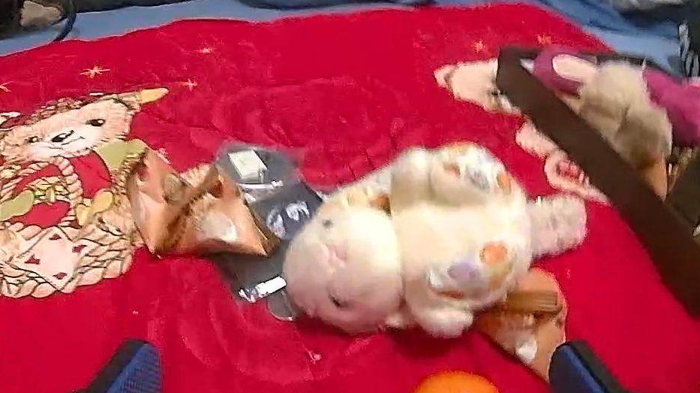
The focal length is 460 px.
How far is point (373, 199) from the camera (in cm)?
20.3
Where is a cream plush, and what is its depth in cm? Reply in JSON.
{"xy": [426, 241], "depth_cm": 17.4}
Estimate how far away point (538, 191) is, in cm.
29.5
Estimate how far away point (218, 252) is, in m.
0.236
